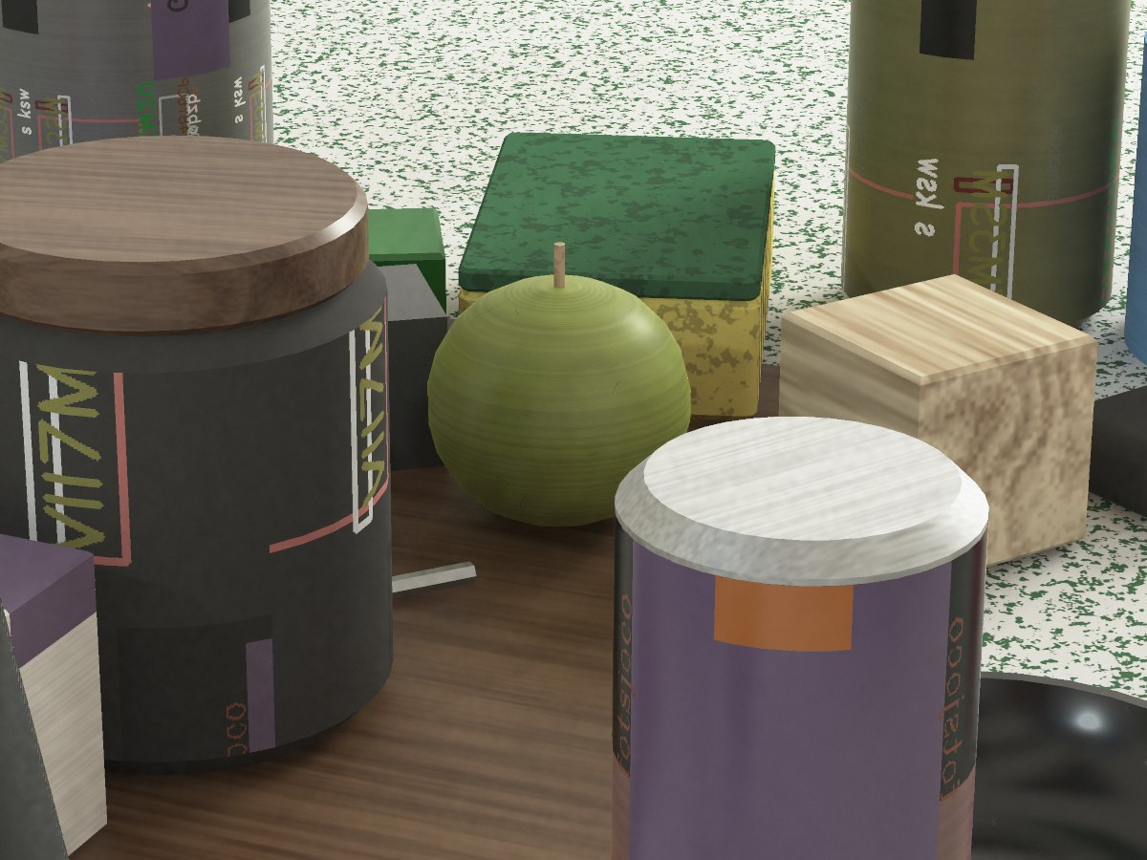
From the viewpoint of this photo, the point at [1065, 195] is 0.908 m away.
The jar seen at [204, 434] appears at a camera distance of 0.665 m.
The depth gap between the point at [1039, 429] and the farther point at [762, 361] is 0.119 m.
The estimated depth of the cube seen at [960, 395] from the camera is 0.767 m.
